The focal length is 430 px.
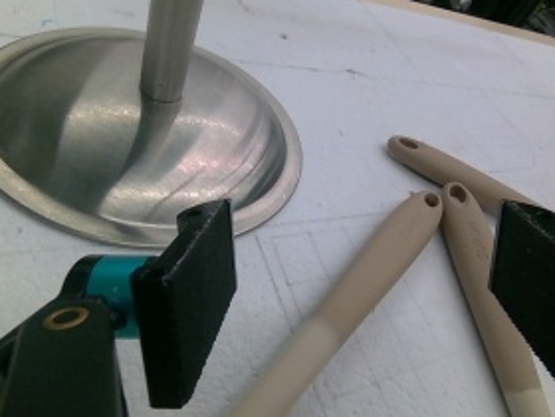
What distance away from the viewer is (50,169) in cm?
17.0

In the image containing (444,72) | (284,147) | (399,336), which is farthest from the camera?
(444,72)

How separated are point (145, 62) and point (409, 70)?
0.240 metres

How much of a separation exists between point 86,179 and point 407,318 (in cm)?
14.3

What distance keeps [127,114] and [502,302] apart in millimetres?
165

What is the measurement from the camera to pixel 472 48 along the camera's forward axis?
44.5 centimetres

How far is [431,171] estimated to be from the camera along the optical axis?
0.816 feet

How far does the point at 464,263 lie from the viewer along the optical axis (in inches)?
8.04

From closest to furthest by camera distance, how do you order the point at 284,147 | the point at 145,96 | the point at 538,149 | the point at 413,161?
the point at 145,96
the point at 284,147
the point at 413,161
the point at 538,149

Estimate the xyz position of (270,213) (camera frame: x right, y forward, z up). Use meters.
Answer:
(-0.003, 0.195, -0.002)

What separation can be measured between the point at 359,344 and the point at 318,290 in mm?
27

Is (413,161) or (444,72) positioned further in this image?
(444,72)

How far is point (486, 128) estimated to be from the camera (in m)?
0.331

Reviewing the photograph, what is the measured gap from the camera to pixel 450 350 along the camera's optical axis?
18.0cm

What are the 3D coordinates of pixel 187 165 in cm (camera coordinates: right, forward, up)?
(-3.8, 19.1, 1.8)

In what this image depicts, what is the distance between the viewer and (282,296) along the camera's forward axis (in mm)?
172

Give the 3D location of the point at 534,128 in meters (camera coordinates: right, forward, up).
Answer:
(0.232, 0.365, 0.073)

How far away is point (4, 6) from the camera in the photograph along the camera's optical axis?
23.1 centimetres

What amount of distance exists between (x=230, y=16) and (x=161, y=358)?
0.283 metres

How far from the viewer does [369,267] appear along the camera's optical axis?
178 millimetres

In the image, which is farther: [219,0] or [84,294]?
[219,0]

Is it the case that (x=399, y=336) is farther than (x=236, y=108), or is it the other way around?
(x=236, y=108)

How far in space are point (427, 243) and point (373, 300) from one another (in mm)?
54
